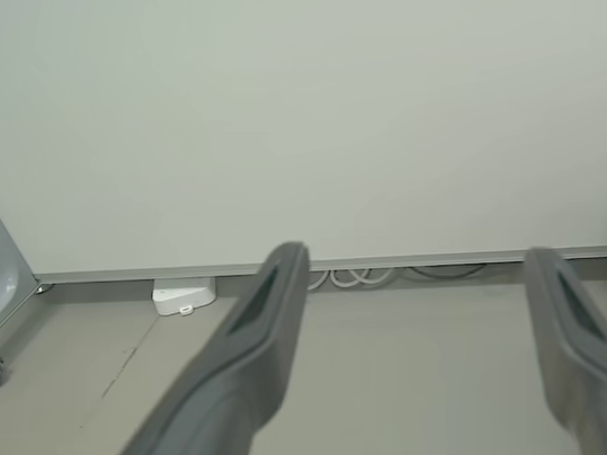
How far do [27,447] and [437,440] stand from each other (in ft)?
1.724

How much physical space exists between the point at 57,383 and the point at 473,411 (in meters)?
0.594

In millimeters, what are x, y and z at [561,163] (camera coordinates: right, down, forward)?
(333, -84, 671)

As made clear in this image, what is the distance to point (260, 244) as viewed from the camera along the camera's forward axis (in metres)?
0.851

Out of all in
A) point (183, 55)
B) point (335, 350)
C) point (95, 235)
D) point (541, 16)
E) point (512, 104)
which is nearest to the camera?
point (541, 16)

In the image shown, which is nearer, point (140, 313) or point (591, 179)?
point (591, 179)

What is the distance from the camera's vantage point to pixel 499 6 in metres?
0.586

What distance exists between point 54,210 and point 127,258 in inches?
4.81

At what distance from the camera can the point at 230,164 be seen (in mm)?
785

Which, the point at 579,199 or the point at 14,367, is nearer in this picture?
the point at 579,199

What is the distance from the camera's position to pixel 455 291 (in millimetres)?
845

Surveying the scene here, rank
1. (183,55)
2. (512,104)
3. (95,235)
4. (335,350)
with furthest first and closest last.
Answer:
(95,235), (335,350), (183,55), (512,104)

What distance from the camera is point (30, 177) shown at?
872 mm

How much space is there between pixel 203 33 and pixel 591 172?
51.6 centimetres

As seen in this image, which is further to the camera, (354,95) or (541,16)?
(354,95)

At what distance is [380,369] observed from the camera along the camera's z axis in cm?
74.4

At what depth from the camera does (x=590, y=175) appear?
26.42 inches

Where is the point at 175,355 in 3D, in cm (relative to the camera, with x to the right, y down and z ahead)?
(-18.5, 18.8, 86.1)

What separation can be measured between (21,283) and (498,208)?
0.755 metres

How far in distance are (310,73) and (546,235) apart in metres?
0.391

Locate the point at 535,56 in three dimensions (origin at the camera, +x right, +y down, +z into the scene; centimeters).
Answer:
(26.7, -20.1, 60.5)

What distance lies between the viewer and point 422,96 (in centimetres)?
66.6

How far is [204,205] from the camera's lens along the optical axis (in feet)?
2.739
